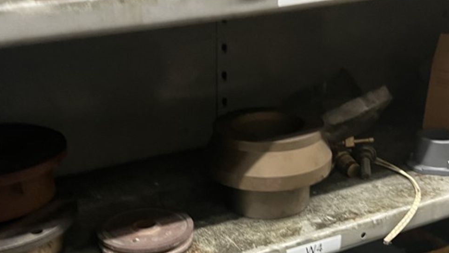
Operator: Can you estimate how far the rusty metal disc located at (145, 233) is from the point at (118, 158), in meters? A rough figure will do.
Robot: 0.27 m.
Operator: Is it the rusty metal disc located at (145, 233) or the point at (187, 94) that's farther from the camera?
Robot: The point at (187, 94).
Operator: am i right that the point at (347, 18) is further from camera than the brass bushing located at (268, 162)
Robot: Yes.
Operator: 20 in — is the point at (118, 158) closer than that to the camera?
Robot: No.
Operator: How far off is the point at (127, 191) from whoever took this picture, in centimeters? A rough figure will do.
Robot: 124 cm.
